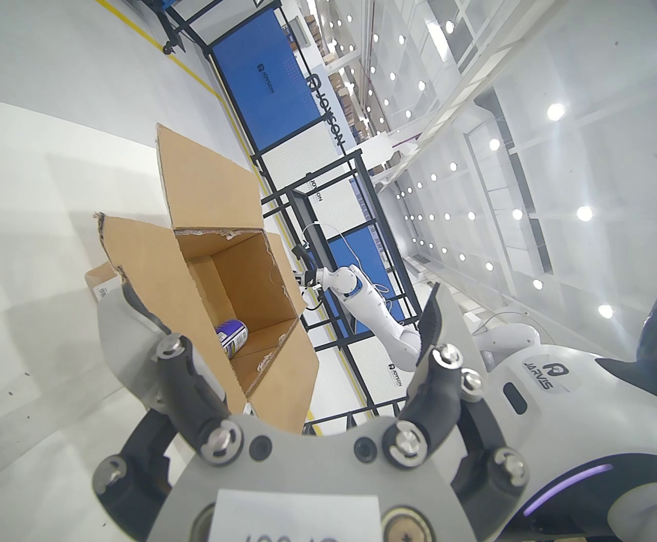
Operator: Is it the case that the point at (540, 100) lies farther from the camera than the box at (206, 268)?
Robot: Yes.
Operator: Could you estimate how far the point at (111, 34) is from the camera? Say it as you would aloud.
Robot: One thousand four hundred forty-seven millimetres.
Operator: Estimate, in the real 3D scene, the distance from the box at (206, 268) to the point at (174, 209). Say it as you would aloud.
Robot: Three hundred seven millimetres.
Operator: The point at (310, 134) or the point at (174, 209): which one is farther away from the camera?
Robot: The point at (310, 134).
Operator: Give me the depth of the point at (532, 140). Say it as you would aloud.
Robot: Three thousand seven hundred forty-nine millimetres.
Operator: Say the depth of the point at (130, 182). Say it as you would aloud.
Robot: Four hundred fifty-five millimetres.
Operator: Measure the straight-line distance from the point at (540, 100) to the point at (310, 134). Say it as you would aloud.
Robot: Three thousand six hundred eighty-one millimetres.
